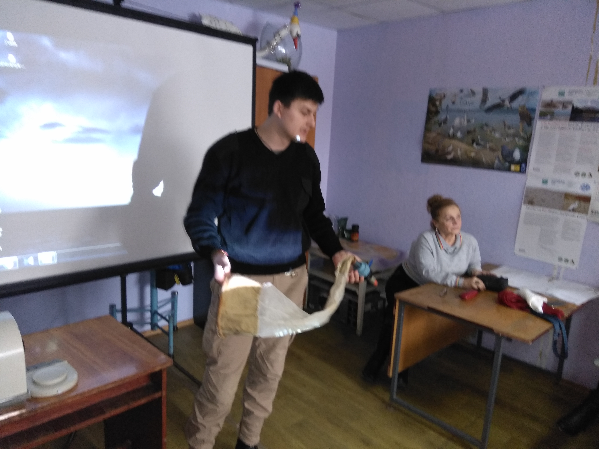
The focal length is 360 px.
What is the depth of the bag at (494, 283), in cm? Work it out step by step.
Edge pixels: (476, 275), (508, 281)
Real span: about 21.0 cm
Span in pixels = sqrt((508 - 476)^2 + (281 - 275)^2) = 33 px
Distance from the camera = focal length * real span / span in pixels = 360 * 21.0 / 33 = 229.1 cm
